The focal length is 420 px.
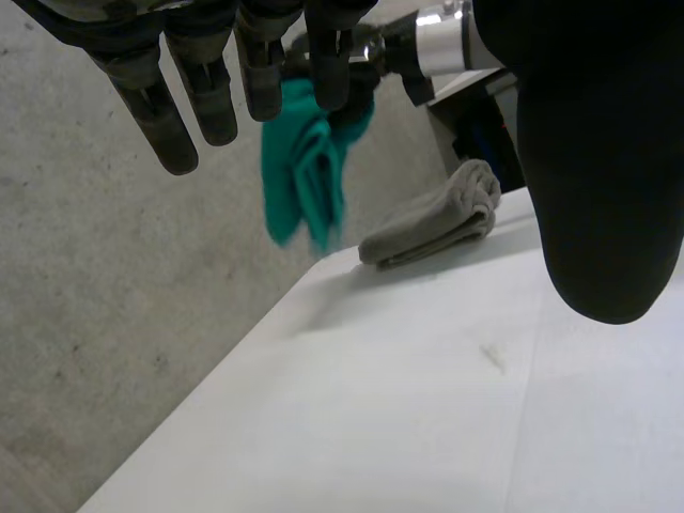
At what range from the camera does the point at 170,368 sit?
670 mm

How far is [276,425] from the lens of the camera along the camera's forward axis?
45.8cm

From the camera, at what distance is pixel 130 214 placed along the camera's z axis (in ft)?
2.227

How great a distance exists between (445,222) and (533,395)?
319 mm

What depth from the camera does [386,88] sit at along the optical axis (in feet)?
4.765

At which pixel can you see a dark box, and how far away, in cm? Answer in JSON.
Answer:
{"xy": [481, 128], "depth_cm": 176.6}

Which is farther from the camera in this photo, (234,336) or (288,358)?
(234,336)

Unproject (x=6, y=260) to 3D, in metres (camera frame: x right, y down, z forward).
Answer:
(-0.438, 0.000, 0.541)

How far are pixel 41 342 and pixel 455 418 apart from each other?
0.535 m

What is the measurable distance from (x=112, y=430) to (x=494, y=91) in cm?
164.4

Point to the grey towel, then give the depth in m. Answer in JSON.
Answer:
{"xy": [434, 219], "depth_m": 0.600}

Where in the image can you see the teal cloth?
[309,170]

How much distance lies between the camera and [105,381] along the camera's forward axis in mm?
595

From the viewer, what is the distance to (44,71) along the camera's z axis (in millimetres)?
627

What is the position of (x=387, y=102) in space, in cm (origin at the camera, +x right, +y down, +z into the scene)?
(15.1, -54.0, 143.0)

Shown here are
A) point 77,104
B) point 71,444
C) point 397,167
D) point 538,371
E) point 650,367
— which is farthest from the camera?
point 397,167

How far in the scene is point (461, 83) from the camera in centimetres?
163.1

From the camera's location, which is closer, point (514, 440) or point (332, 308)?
point (514, 440)

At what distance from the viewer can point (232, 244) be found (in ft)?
2.680

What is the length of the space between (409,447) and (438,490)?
0.161 feet
